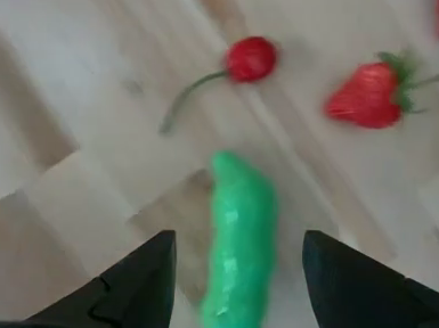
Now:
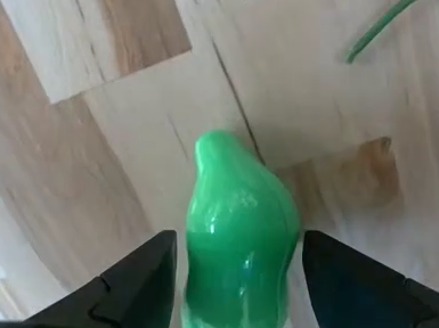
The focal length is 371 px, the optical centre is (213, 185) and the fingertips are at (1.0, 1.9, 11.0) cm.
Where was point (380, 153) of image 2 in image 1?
[201, 178]
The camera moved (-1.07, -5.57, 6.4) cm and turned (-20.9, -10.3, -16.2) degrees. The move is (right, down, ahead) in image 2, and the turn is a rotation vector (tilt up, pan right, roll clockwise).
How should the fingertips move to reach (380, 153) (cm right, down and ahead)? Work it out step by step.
Same point in image 1: (201, 178)
Lens distortion: small
Corrected for the turn = (201, 178) rotated by (20.9, 10.3, 16.2) degrees = (293, 42)
Shift in y = 42 − 153 = -111 px
Pixels from centre = 42 − 185 = -143 px
Depth = (focal length × move down − pixels from centre × move ahead) ÷ shift = (371 × (-5.57) − (-143) × 6.4) ÷ (-111) = (-2066.47 − (-915.2)) ÷ (-111) = -1151.27 ÷ (-111) = 10.4 cm
Right of the camera = (x − centre x) × depth ÷ focal length = (380 − 213) × 10.4 ÷ 371 = 4.7 cm
Down from the camera = (y − centre y) × depth ÷ focal length = (153 − 185) × 10.4 ÷ 371 = -0.9 cm
Offset = (right, down, depth) − fingertips = (4.7, -0.9, 10.4) − (1.0, 1.9, 11.0) = (3.7, -2.8, -0.6) cm
Between the fingers? no
